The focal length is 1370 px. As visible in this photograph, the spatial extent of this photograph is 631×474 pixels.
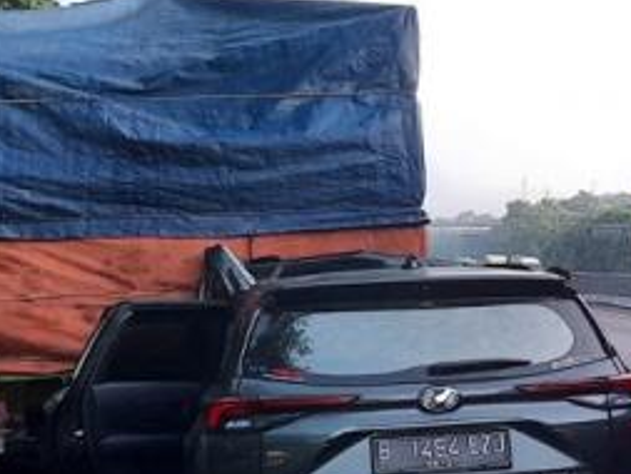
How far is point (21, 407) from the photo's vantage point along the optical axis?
954 centimetres

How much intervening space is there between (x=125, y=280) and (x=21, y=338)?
800 mm

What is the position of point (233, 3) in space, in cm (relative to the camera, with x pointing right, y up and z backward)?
(-59, 168, -990)

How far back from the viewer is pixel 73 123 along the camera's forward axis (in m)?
9.41

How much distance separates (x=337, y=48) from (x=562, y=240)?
4590 cm

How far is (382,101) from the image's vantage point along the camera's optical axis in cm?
985

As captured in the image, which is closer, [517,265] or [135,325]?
[517,265]

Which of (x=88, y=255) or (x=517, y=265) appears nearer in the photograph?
(x=517, y=265)

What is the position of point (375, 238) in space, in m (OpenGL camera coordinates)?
(0.42, -0.01, -9.64)

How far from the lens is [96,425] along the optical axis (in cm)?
717

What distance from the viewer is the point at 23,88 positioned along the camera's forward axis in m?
9.40

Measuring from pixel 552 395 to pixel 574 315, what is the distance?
0.46m

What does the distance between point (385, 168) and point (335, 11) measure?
3.96 ft

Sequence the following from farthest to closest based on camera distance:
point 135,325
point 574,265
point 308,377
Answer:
1. point 574,265
2. point 135,325
3. point 308,377

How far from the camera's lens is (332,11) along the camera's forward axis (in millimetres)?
9891

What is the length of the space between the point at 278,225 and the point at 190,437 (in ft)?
13.3

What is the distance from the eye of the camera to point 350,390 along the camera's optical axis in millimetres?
5257

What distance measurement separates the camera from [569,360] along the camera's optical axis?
18.1 ft

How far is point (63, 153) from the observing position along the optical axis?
939 centimetres

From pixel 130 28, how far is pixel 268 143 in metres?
1.30

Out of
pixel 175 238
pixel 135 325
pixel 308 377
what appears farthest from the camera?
pixel 175 238

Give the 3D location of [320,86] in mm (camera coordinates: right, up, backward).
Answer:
(36, 1074, -9784)
